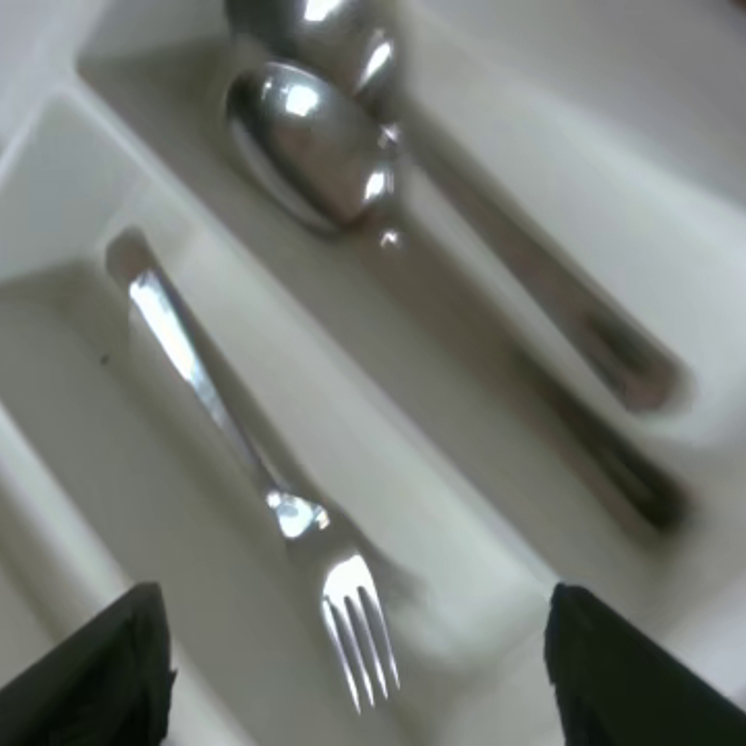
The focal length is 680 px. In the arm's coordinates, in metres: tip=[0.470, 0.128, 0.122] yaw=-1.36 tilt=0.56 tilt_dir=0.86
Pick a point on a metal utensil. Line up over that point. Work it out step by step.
Metal utensil: pixel (326, 541)
Spot straight below the gripper: (490, 493)
Error right in the picture ≈ -0.061 m
Error up in the picture ≈ -0.024 m
Picture right, in the arm's axes = (cos(yaw), sin(yaw)) = (cos(-1.36), sin(-1.36)) = (0.209, -0.978)
Picture up, in the arm's axes = (-sin(yaw), cos(yaw)) = (0.978, 0.209)
Move = error right × picture right + error up × picture up = -0.061 × (0.209, -0.978) + (-0.024) × (0.978, 0.209) = (-0.036, 0.055) m
Target = tip + move = (0.470, 0.128) + (-0.036, 0.055) = (0.434, 0.183) m
Distance to move = √((-0.036)² + 0.055²) = 0.066 m
Already lined up (within 0.02 m)? 0.066 ≥ 0.02, so no
